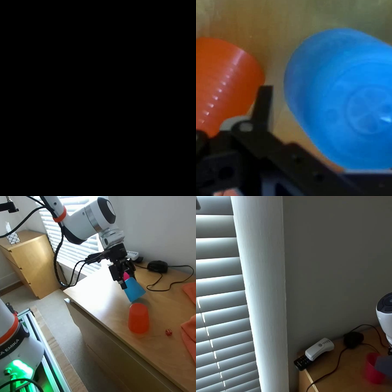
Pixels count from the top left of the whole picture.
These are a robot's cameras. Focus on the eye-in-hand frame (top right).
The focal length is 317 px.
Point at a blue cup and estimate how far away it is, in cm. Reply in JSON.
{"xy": [370, 105], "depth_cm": 14.3}
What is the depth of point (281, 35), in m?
0.242
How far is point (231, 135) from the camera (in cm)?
11.3
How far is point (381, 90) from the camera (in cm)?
14.3
